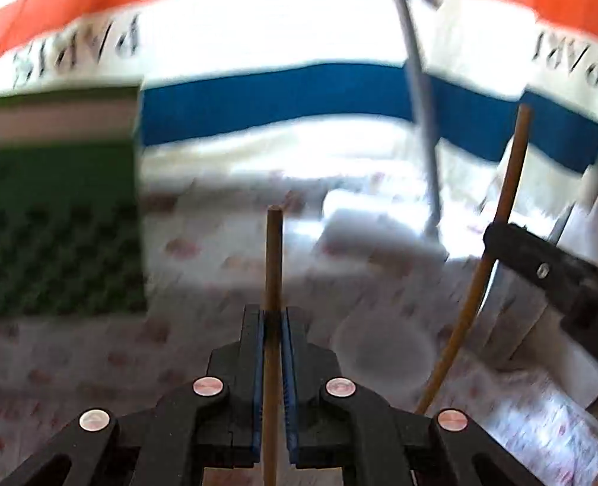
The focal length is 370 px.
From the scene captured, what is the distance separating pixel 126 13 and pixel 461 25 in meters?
0.289

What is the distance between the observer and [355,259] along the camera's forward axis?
13.28 inches

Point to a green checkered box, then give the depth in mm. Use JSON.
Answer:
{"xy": [24, 210], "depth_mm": 159}

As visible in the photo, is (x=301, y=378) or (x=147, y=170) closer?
(x=301, y=378)

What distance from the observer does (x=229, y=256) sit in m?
0.308

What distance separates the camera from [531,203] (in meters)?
0.345

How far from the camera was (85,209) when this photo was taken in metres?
0.174

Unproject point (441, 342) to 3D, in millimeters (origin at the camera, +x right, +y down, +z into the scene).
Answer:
(198, 139, 465)

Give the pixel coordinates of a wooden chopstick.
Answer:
(272, 258)

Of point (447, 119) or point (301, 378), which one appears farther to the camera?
point (447, 119)

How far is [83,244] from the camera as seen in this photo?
18.7cm

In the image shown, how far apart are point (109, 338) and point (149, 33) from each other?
0.266 meters

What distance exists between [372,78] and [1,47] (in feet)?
1.081

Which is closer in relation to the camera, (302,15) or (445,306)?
(302,15)

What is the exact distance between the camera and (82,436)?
56 mm

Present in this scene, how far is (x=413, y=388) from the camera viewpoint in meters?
0.284

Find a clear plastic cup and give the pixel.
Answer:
(383, 350)

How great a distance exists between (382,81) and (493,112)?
0.113 m

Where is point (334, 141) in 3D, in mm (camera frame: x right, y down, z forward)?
(38, -104, 366)

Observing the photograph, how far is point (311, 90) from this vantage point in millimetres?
324
